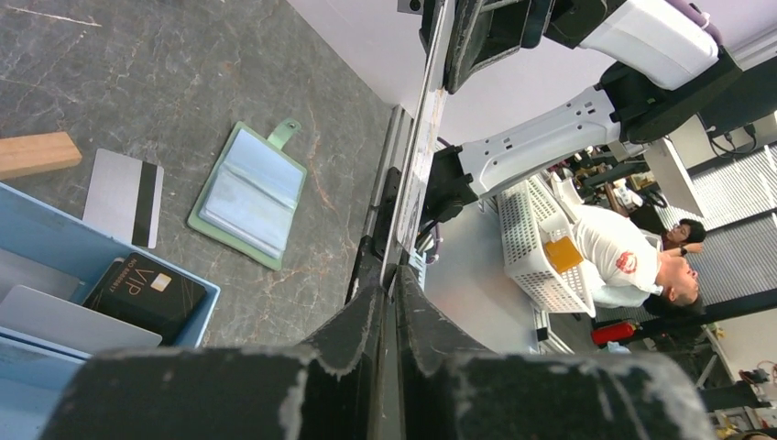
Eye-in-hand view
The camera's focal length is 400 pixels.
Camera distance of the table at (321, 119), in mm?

606mm.

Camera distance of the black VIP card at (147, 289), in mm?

264mm.

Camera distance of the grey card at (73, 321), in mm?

241mm.

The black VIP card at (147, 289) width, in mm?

61mm.

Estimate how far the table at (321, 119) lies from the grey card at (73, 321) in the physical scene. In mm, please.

433mm.

